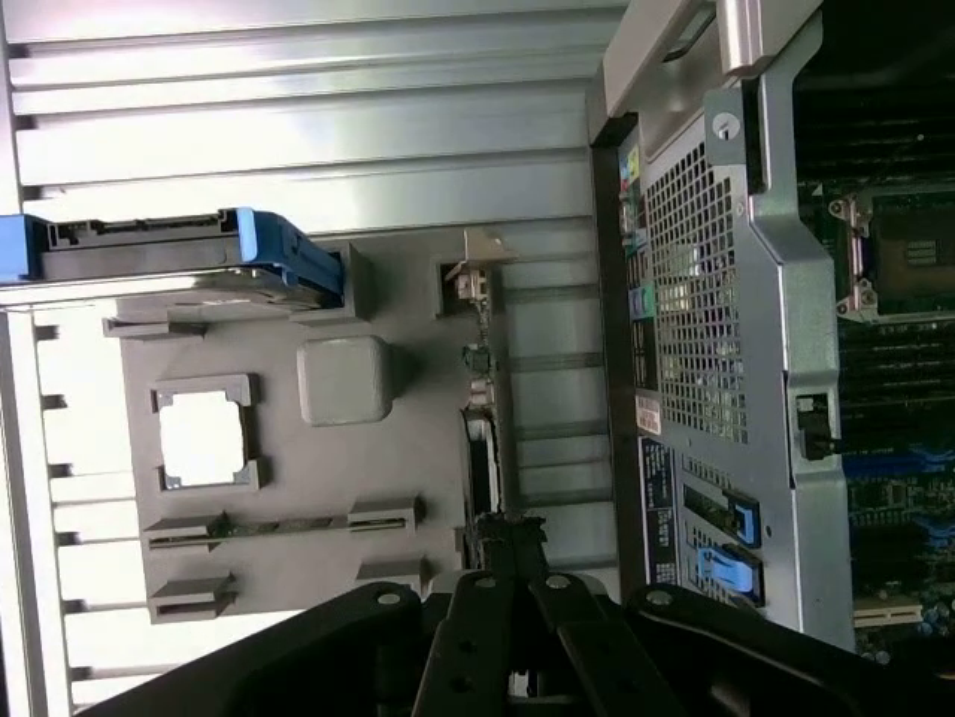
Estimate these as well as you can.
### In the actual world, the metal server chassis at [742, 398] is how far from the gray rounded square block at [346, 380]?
~136 mm.

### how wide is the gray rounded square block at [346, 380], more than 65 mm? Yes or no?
No.

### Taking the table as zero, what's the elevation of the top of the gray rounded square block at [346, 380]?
~140 mm.

